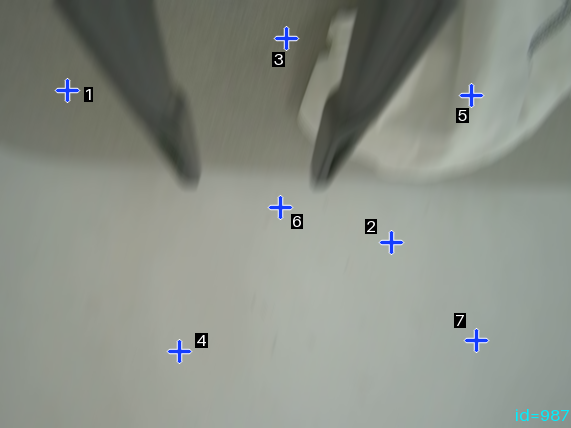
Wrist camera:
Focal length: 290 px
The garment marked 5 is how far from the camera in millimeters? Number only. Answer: 185
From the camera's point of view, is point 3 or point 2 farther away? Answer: point 2
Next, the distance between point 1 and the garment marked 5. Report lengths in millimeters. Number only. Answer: 354
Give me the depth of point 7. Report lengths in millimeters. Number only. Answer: 558
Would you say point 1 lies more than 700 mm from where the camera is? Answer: no
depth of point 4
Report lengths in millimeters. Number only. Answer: 434
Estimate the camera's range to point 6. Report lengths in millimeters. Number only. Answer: 573
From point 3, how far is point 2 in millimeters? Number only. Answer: 458
